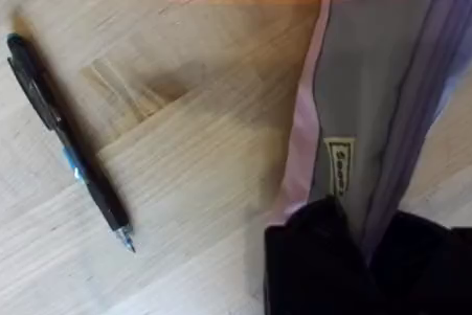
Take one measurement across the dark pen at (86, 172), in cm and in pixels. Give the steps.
Real size ≈ 14.6 cm
Edges: (9, 36), (130, 250)
Apparent size = √((130 − 9)² + (250 − 36)²) = 246 px
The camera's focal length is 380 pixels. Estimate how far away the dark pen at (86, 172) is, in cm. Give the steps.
Depth = focal length × real size ÷ apparent size = 380 × 14.6 ÷ 246 = 22.6 cm
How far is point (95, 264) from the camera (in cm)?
25.6
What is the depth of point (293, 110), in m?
0.244
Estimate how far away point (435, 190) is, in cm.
25.7
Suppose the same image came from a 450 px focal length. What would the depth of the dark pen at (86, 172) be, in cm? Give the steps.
Depth = focal length × real size ÷ apparent size = 450 × 14.6 ÷ 246 = 26.7 cm
